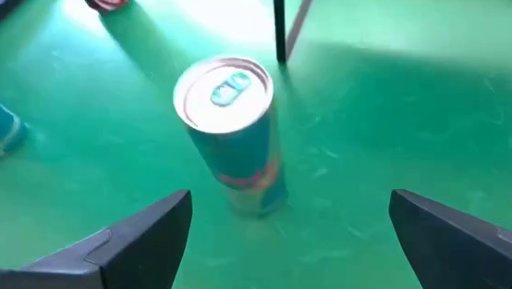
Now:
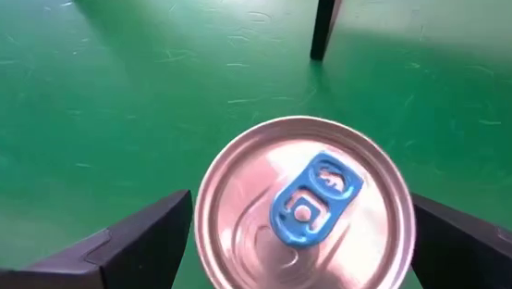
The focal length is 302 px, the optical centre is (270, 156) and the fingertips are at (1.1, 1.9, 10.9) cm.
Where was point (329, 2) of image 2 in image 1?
[281, 12]
